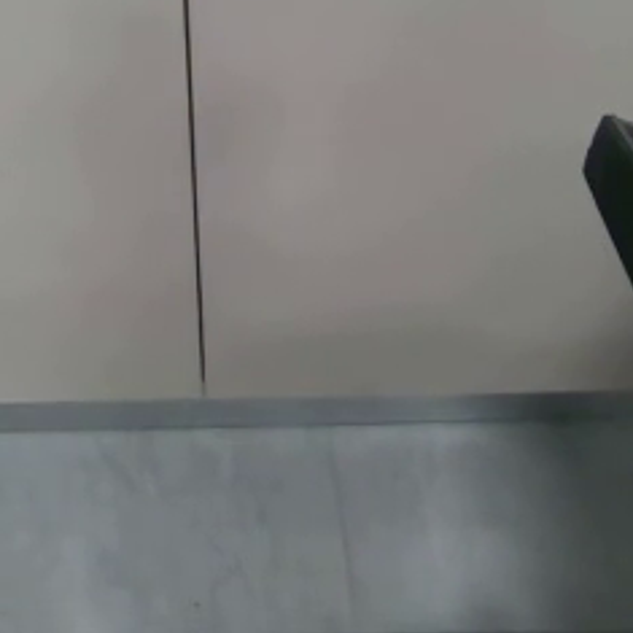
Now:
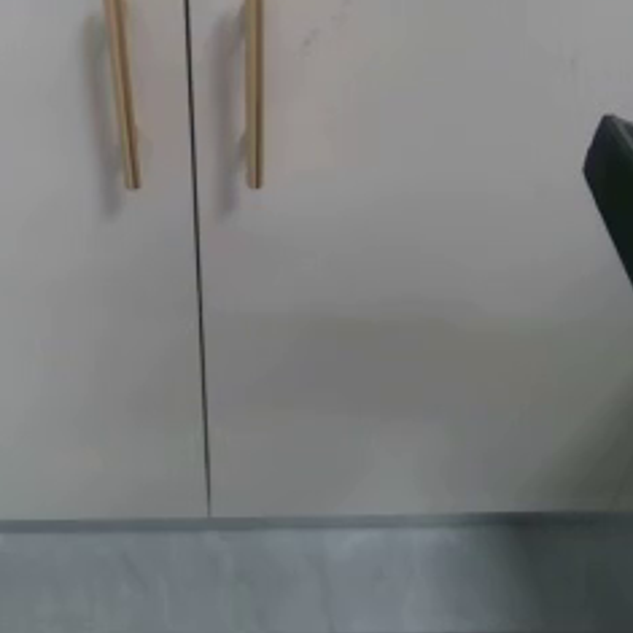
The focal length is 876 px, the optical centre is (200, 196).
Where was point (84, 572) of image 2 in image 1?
[62, 472]
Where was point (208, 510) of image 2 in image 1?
[202, 389]
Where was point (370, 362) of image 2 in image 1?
[393, 183]
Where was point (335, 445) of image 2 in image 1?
[350, 301]
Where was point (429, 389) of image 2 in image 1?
[462, 221]
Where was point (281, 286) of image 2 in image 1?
[288, 73]
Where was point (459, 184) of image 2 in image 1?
out of view
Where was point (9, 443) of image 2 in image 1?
out of view
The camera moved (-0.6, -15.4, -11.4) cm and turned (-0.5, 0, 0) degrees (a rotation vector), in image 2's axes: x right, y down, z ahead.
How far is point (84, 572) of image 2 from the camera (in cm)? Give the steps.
Match in image 1: (62, 472)
Lens distortion: small
Without the rotation = (62, 472) rotated by (0.5, 0, 0) degrees = (62, 464)
Shift in y = 464 − 572 = -108 px
Pixels from centre = 464 − 196 = 268 px
Depth = (focal length × move down − pixels from centre × move ahead) ÷ shift = (876 × (-15.4) − 268 × (-11.4)) ÷ (-108) = (-13490.4 − (-3055.2)) ÷ (-108) = -10435.2 ÷ (-108) = 96.6 cm
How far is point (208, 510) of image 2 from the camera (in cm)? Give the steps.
Match in image 1: (202, 389)
Lens distortion: small
Without the rotation = (202, 389) rotated by (0.5, 0, 0) degrees = (202, 381)
Shift in y = 381 − 510 = -129 px
Pixels from centre = 381 − 196 = 185 px
Depth = (focal length × move down − pixels from centre × move ahead) ÷ shift = (876 × (-15.4) − 185 × (-11.4)) ÷ (-129) = (-13490.4 − (-2109)) ÷ (-129) = -11381.4 ÷ (-129) = 88.2 cm
